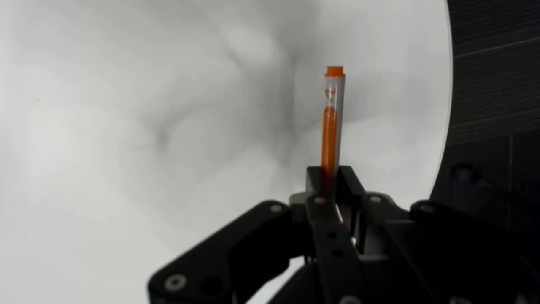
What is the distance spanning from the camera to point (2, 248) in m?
0.300

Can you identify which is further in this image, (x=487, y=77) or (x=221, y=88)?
(x=487, y=77)

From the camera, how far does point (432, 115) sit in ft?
0.789

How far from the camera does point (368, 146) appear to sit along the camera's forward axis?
0.252 m

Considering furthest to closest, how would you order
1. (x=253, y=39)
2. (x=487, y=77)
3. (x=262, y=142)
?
(x=487, y=77) → (x=262, y=142) → (x=253, y=39)

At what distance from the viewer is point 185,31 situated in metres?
0.224

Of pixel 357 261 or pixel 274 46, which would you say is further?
pixel 274 46

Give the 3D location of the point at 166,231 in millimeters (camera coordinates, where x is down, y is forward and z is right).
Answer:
(73, 288, -98)

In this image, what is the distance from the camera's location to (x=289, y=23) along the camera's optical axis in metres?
0.220

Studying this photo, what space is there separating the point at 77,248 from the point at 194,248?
26.4cm

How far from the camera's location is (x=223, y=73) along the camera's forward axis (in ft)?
0.770

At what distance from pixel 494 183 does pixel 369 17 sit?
1.075m

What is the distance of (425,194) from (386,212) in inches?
6.75

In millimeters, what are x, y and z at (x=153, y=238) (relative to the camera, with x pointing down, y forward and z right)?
(80, 292, -111)

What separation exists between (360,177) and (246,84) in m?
0.122

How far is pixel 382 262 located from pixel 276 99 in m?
0.167

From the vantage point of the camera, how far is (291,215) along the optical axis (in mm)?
123

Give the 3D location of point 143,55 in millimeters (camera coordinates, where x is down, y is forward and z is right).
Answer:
(-74, 232, -96)

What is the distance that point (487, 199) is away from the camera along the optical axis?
1.058 m

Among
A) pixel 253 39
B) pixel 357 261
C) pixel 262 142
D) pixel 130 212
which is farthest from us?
pixel 130 212

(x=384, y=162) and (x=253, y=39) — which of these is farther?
(x=384, y=162)

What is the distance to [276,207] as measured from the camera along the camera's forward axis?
0.120 m

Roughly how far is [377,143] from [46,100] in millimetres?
268
